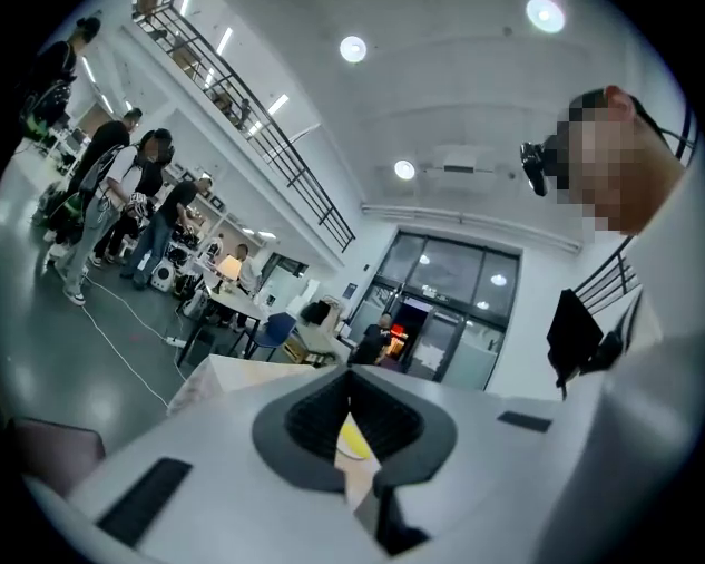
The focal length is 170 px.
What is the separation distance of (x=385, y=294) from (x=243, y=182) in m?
3.937

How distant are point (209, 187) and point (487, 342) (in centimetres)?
591.5

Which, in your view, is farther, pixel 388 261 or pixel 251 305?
pixel 388 261

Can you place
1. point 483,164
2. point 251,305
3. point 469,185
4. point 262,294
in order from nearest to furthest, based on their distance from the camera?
point 251,305
point 483,164
point 469,185
point 262,294

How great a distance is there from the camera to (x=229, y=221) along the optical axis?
4.466m

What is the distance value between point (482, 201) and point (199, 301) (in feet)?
19.243

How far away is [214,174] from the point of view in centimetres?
248.3

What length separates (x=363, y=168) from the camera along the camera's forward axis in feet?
13.813

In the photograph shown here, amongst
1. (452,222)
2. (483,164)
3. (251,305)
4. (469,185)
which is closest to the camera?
(251,305)

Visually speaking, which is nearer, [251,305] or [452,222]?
[251,305]

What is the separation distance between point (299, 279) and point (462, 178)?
507.9cm

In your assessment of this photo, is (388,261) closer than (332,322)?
No

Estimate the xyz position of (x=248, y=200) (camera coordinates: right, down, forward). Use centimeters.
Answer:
(-220.0, -175.2, 303.1)

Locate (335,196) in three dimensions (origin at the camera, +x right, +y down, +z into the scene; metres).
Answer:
(-0.440, -2.275, 4.175)

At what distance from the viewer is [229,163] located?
208.2 centimetres

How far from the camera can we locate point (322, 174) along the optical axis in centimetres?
367.6

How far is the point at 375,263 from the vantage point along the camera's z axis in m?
4.409

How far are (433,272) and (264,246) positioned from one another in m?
5.592

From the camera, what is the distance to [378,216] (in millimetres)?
5033

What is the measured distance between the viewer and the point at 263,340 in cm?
178.8

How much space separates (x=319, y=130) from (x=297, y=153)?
103.4cm

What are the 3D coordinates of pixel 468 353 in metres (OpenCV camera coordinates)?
(2.326, 1.440, 2.834)

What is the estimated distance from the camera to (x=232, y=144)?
1915 millimetres
